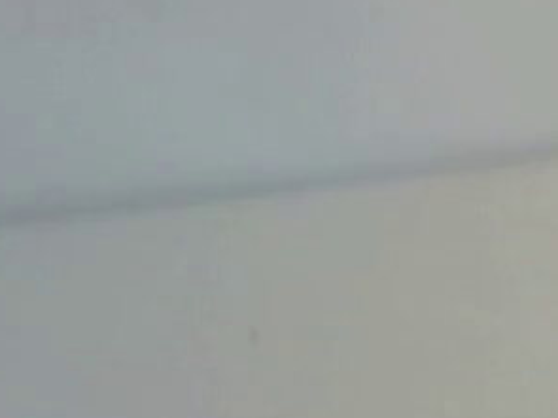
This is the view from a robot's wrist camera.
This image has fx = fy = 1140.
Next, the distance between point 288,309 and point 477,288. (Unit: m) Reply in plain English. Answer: About 0.099 m, straight-line.
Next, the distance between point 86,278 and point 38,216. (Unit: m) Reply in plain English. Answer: About 0.102 m, straight-line.
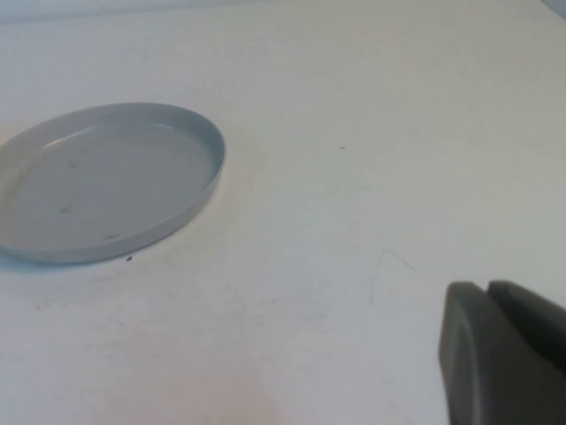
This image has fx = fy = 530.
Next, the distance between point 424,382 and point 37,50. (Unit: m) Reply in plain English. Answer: About 0.551 m, straight-line.
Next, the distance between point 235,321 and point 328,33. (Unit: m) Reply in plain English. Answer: About 0.430 m, straight-line.
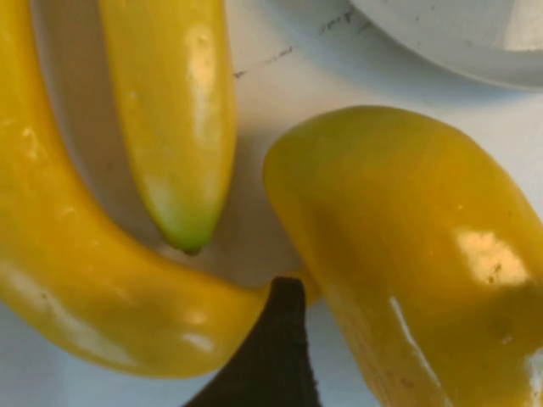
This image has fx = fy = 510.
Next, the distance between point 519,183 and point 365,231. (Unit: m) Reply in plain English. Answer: About 0.105 m, straight-line.
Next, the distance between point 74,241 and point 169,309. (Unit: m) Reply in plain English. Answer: About 0.032 m, straight-line.
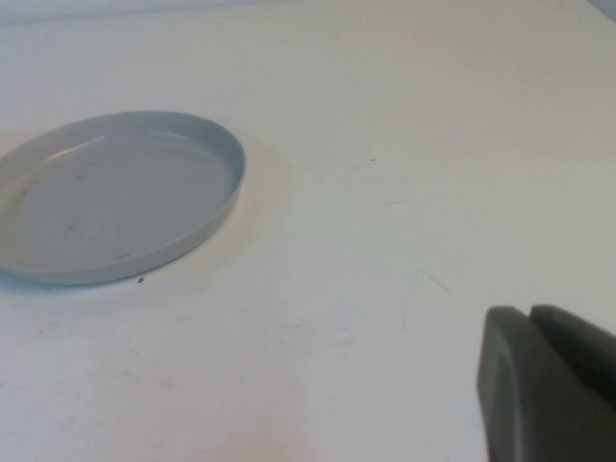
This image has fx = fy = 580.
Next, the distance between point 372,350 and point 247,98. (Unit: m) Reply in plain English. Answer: About 0.298 m, straight-line.
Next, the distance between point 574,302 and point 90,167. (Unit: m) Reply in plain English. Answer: About 0.346 m, straight-line.
